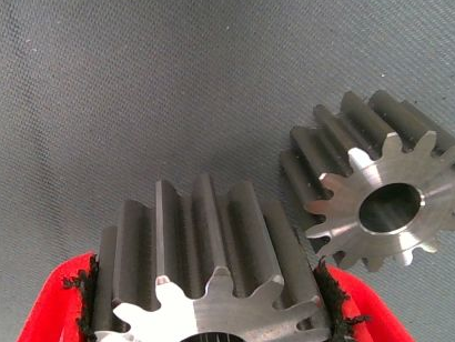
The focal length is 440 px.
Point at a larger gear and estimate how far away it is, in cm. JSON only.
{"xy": [206, 279], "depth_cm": 7.5}
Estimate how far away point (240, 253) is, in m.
0.083
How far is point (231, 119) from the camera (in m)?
0.120
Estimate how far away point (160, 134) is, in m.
0.122
